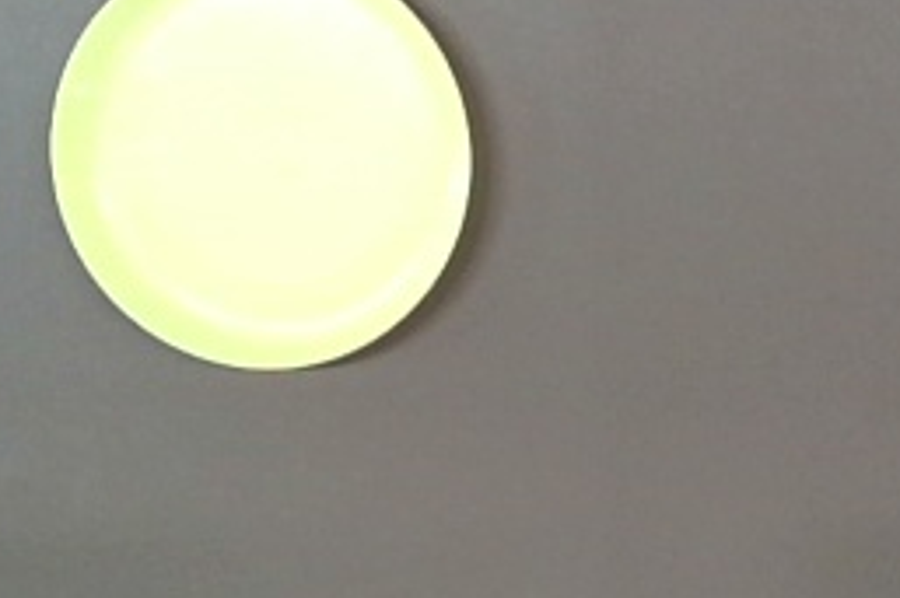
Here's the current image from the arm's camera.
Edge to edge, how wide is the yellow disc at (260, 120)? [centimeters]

Around 18.6 cm

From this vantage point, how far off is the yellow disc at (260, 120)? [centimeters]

Around 59.5 cm

